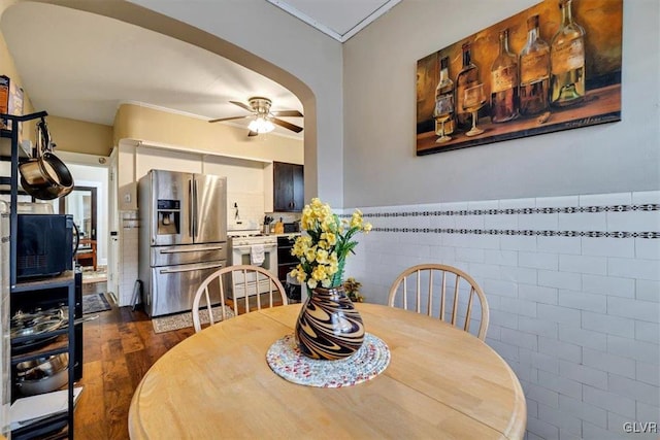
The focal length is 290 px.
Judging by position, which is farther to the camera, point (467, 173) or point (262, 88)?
point (262, 88)

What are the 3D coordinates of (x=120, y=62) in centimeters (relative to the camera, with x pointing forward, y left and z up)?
(266, 196, 147)

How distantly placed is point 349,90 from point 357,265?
140cm

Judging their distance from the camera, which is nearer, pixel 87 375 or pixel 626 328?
pixel 626 328

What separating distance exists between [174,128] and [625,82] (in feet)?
14.3

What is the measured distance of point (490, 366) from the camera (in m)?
0.81

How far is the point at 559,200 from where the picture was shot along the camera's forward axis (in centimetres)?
128

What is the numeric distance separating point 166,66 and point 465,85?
106 inches

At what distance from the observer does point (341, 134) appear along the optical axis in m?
2.33

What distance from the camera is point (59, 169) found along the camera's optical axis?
1.69 m

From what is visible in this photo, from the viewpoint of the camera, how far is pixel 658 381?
3.48 feet

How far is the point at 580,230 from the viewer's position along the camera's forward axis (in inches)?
48.3

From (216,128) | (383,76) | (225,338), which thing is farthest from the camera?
(216,128)

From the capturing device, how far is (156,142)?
362 cm

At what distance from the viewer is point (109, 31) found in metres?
2.23

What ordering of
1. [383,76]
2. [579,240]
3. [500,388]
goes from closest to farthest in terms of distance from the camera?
[500,388] < [579,240] < [383,76]

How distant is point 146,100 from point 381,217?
334cm

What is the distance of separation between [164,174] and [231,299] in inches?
73.8

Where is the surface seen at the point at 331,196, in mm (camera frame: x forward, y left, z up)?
(2250, -12, 187)

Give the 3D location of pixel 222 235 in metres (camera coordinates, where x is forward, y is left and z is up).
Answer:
(3.82, 1.44, -0.21)

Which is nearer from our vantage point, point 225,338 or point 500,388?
point 500,388

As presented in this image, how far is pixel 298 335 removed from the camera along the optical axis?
888 mm

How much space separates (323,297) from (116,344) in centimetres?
273
